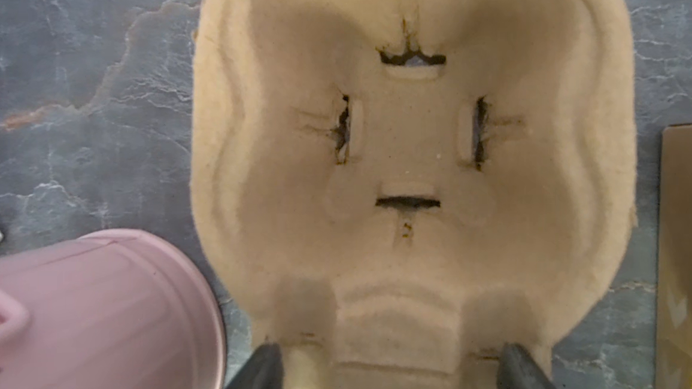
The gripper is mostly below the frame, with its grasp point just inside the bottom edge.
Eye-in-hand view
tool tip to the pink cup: 0.08 m
